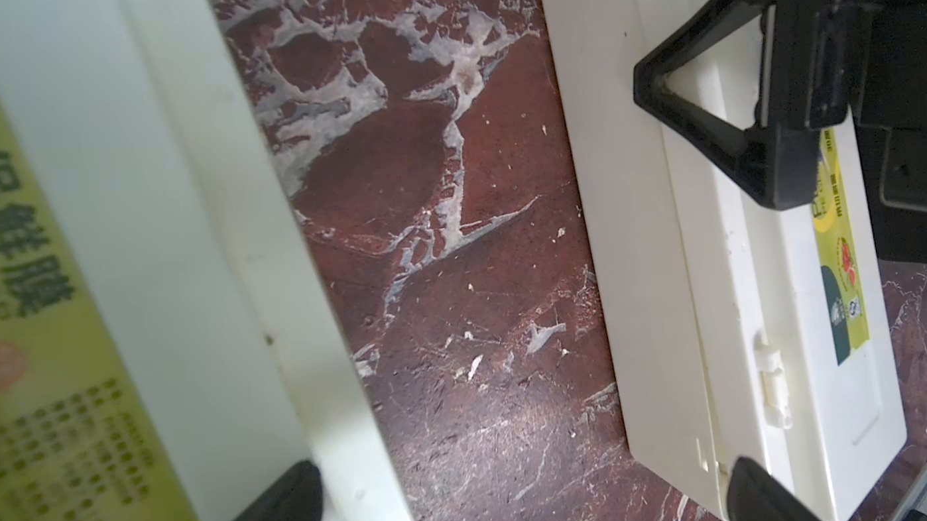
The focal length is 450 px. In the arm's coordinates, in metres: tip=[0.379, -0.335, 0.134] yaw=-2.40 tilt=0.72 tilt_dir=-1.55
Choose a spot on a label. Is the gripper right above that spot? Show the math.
Label: at (30, 455)
Spot straight below the gripper: (391, 362)
Gap right in the image ≈ -0.083 m
Gap up in the image ≈ 0.013 m (measured in the arm's xy plane; from this camera angle, the point appears below the landing spot)
Image right, in the arm's axes = (cos(yaw), sin(yaw)) = (cos(-2.40), sin(-2.40)) = (-0.737, -0.675)
Image up, in the arm's axes = (-sin(yaw), cos(yaw)) = (0.675, -0.737)
Move = gap right · image right + gap up · image up = -0.083 · (-0.737, -0.675) + 0.013 · (0.675, -0.737) = (0.070, 0.046) m
New position = tip + move = (0.379, -0.335) + (0.070, 0.046) = (0.449, -0.289) m
Length of the move = √(0.070² + 0.046²) = 0.084 m
Lined up (within 0.02 m)? 0.084 ≥ 0.02, so no
